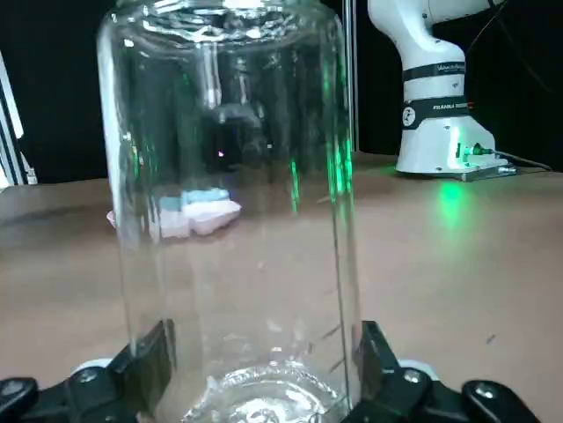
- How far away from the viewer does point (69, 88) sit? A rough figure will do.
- about 41in
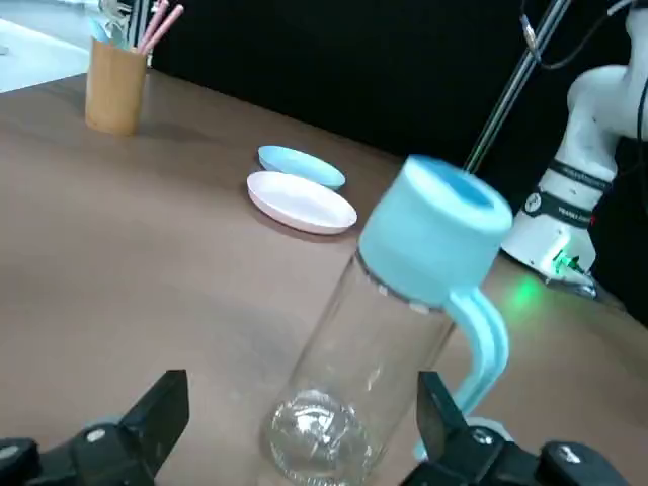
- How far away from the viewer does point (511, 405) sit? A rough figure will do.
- about 16in
